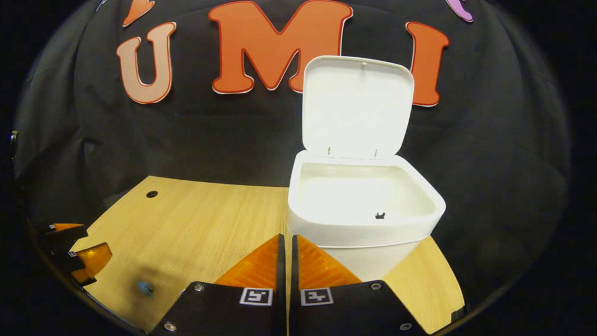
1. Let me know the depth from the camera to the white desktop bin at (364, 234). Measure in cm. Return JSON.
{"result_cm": 19.1}
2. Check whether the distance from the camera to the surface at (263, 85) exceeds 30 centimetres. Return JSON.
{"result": true}
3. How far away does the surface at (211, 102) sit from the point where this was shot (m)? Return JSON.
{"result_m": 0.466}
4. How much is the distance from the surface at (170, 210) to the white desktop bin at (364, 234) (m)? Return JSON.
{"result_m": 0.576}
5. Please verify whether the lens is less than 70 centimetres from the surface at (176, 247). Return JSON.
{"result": true}
